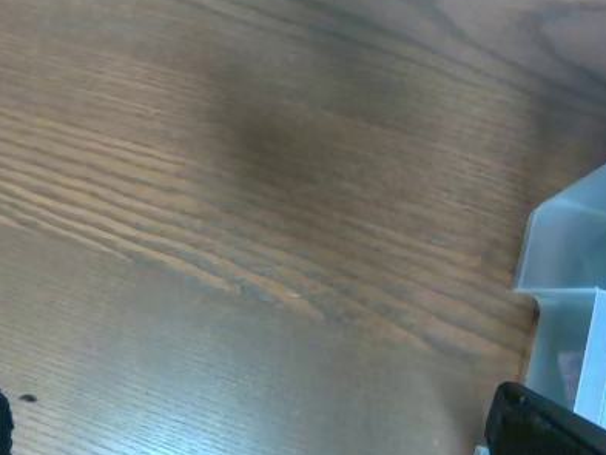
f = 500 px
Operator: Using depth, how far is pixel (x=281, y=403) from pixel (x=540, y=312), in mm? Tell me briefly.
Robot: The distance separating pixel (x=281, y=403) and pixel (x=540, y=312) is roughly 186 mm.
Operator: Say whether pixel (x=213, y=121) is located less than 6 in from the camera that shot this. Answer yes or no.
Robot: No
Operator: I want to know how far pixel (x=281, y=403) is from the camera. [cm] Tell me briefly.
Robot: The z-distance from the camera to pixel (x=281, y=403) is 32.9 cm.
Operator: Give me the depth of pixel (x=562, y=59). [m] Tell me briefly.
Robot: In this image, the depth of pixel (x=562, y=59) is roughly 0.398 m.
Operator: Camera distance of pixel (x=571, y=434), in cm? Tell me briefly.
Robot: Measured from the camera, pixel (x=571, y=434) is 7.4 cm away.
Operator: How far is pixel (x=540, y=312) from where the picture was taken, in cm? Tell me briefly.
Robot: From where the picture was taken, pixel (x=540, y=312) is about 36.0 cm away.
